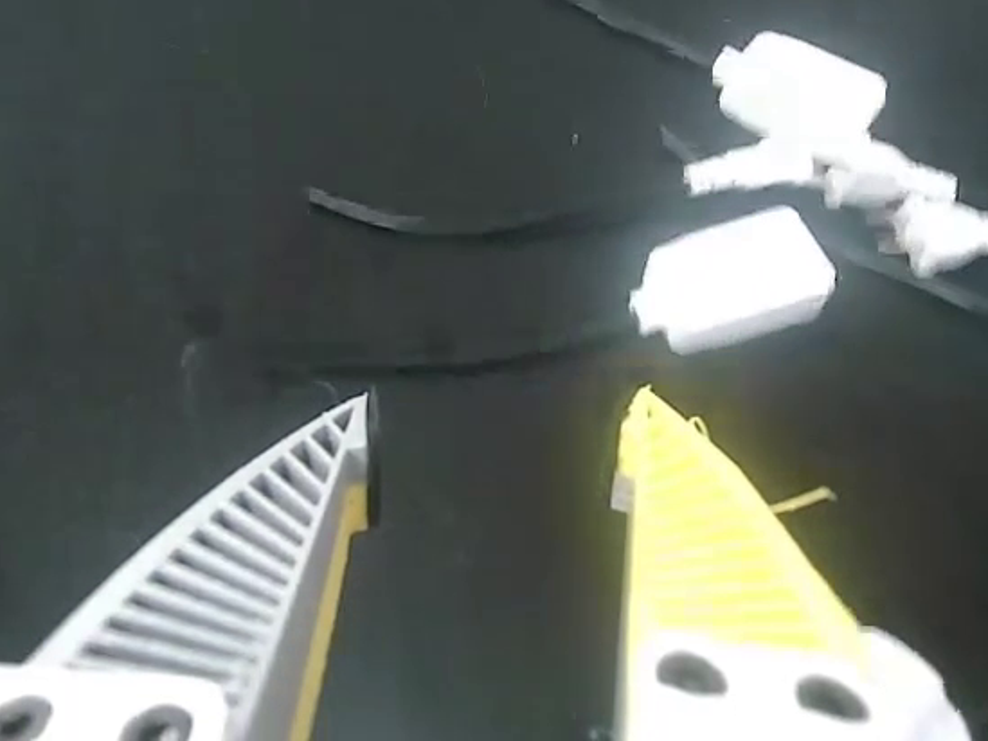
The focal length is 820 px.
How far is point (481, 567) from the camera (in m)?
0.211
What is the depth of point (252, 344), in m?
0.241
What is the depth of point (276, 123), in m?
0.286
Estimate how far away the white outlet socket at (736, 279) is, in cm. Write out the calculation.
Real size ≈ 5.7 cm
Endpoints: (631, 311), (824, 254)
Size in pixels = √((824 - 631)² + (311 - 254)²) = 201 px
Depth = focal length · real size / size in pixels = 820 · 5.7 / 201 = 23.3 cm
